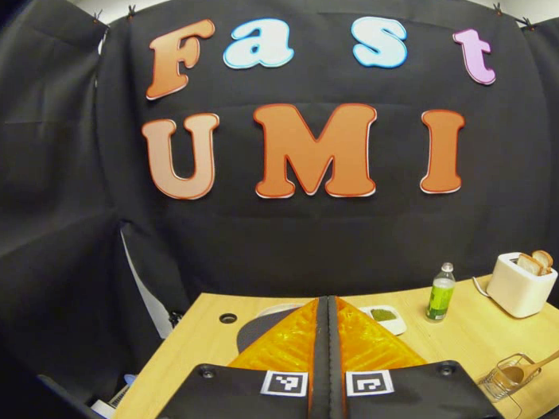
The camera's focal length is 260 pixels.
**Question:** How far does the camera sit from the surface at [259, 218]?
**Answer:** 32.4 in.

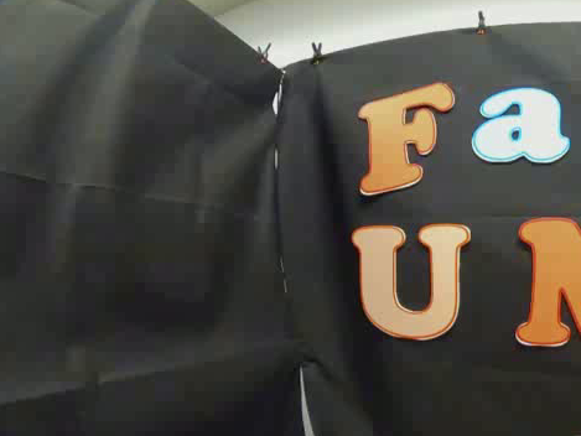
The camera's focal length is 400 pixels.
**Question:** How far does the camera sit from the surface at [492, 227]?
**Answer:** 31.4 in.

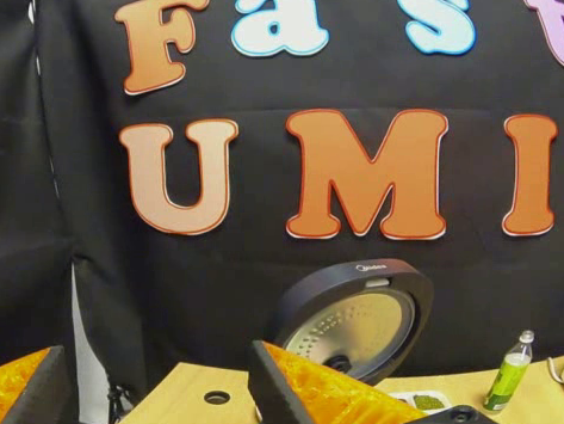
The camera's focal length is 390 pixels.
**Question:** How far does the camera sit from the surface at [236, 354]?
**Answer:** 38.8 in.

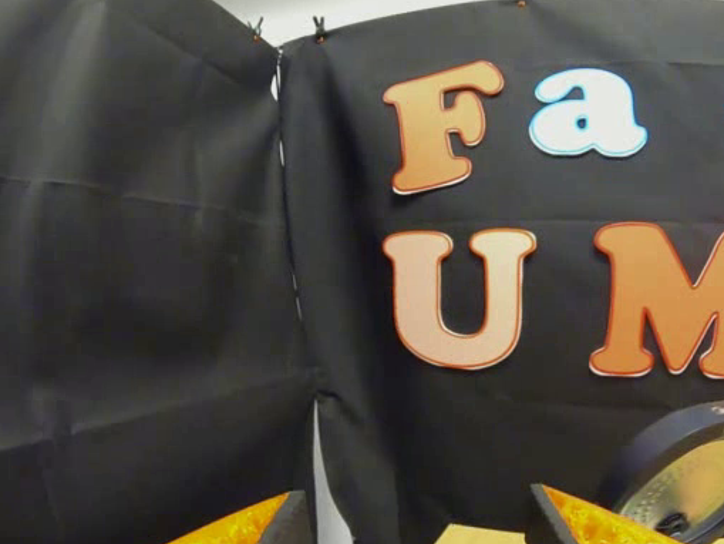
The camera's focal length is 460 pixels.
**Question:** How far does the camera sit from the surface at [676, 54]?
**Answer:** 26.8 in.

